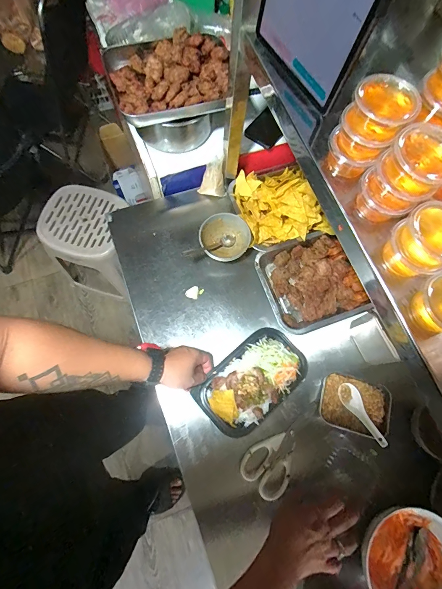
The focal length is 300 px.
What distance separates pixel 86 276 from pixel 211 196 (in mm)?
1066

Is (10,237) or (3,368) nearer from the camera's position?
(3,368)

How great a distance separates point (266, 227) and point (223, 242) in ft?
0.363

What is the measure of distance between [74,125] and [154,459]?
2002 mm

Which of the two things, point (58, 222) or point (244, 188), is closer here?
point (244, 188)

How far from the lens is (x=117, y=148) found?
153.5 centimetres

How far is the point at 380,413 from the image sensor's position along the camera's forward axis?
600 millimetres

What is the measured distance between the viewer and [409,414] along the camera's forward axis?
631mm

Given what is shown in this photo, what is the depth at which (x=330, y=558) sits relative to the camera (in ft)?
1.583

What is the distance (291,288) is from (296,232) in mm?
136

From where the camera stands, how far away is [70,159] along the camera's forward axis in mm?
1622

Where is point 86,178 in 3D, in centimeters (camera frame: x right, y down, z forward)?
(-75.4, -65.0, 169.5)

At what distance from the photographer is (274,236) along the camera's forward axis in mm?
723

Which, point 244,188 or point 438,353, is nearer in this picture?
point 438,353

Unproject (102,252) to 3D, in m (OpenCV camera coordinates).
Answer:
(-0.436, -0.155, 1.113)

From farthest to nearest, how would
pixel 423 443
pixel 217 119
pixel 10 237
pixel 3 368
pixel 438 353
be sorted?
1. pixel 10 237
2. pixel 217 119
3. pixel 423 443
4. pixel 438 353
5. pixel 3 368

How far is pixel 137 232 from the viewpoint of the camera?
2.405 feet

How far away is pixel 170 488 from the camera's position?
125.4 centimetres

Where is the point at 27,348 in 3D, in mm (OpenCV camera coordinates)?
(-228, 63, 358)

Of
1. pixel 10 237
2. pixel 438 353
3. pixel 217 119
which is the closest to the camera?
pixel 438 353

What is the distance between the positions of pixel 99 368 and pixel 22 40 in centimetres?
121.1

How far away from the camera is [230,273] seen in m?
0.737

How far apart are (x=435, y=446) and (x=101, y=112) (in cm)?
231.1
